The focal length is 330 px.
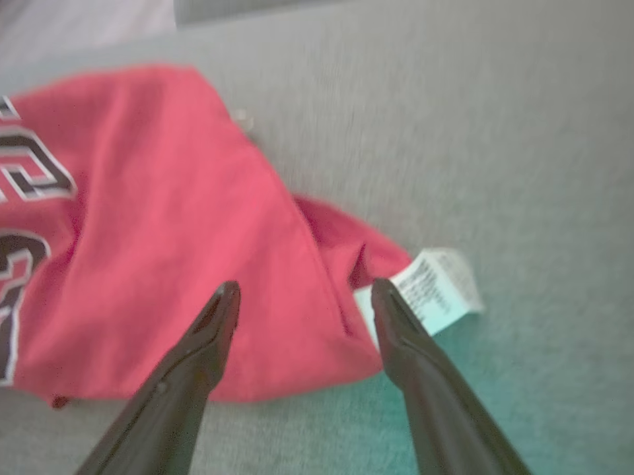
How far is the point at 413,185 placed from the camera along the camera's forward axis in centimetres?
14.9

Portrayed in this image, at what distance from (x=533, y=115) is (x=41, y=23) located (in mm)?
1896

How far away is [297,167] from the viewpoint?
167 mm

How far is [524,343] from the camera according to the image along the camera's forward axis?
0.12m

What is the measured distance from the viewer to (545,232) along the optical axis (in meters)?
0.13

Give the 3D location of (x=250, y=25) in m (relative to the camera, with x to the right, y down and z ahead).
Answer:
(-0.049, -0.156, 0.247)

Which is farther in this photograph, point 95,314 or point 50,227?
point 50,227

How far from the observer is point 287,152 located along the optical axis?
172mm

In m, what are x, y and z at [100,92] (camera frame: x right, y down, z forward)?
(-0.108, -0.073, 0.161)

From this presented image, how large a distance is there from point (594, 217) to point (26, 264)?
0.811 feet

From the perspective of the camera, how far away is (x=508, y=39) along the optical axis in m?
0.18

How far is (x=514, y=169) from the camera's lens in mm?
145

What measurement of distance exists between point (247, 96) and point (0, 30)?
79.88 inches

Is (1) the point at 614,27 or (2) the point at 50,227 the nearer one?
(2) the point at 50,227

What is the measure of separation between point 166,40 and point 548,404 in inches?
13.09

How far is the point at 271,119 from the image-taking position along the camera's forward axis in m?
0.18

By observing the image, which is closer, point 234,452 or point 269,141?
point 234,452

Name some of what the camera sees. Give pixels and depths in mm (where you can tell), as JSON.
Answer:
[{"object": "white label", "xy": [439, 289]}, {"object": "garment", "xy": [142, 217], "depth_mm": 144}]
